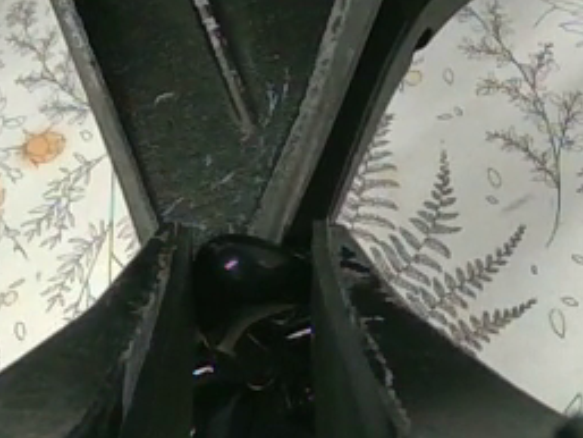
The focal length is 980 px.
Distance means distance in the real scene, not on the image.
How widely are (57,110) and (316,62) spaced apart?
0.292 meters

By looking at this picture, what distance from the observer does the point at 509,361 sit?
1.028 feet

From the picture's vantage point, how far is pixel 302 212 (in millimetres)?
177

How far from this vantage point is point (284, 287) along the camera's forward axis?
14.4cm

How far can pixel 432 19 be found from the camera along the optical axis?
209mm

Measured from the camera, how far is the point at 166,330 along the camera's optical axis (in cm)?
11.8

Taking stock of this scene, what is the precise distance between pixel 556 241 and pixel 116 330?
0.253 meters

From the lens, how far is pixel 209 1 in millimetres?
169

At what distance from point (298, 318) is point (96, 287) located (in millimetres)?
236

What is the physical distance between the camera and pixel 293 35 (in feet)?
0.548

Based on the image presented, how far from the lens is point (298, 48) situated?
16.6cm

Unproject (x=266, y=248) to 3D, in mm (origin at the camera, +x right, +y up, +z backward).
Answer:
(-4, -4, -146)

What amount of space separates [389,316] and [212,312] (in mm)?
46

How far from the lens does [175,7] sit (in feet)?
0.559

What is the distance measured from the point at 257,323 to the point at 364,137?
5.8cm

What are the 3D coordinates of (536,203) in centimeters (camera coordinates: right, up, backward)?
(8.4, 0.6, -34.1)

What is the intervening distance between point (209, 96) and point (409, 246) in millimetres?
191

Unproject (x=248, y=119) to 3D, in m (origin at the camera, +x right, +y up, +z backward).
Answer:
(-0.007, 0.017, -0.164)
